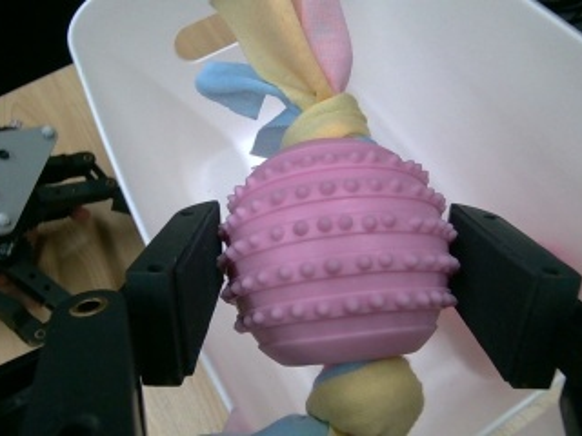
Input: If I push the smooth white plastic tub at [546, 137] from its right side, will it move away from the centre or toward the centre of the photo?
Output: toward the centre
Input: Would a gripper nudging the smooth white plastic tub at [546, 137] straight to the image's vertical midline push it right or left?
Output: left
